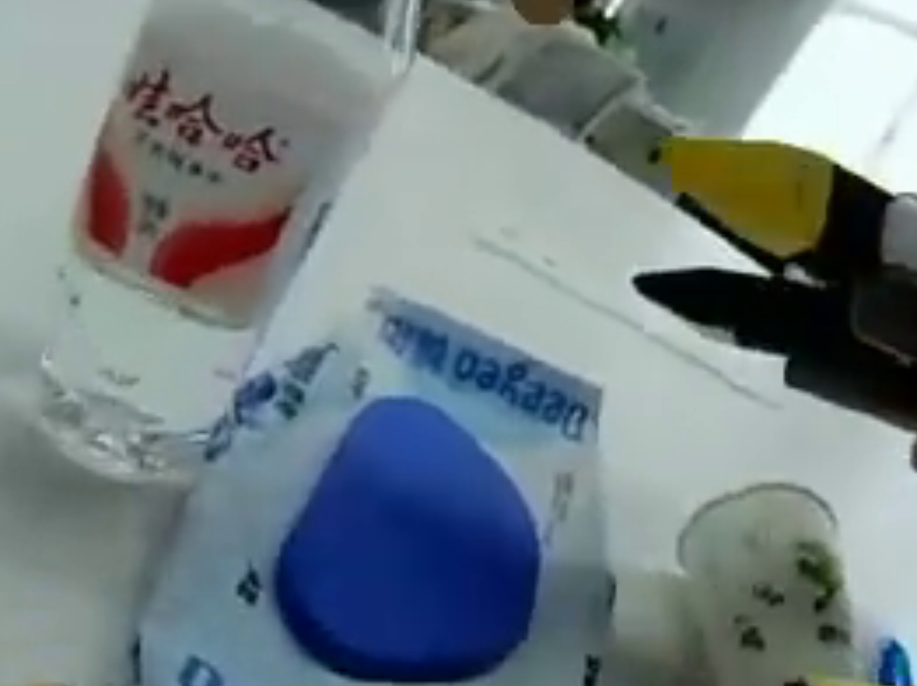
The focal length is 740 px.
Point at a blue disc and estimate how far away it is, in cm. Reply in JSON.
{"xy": [411, 554], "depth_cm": 20.2}
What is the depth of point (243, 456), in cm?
20.2
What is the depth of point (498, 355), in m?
0.29
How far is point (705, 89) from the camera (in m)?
4.61
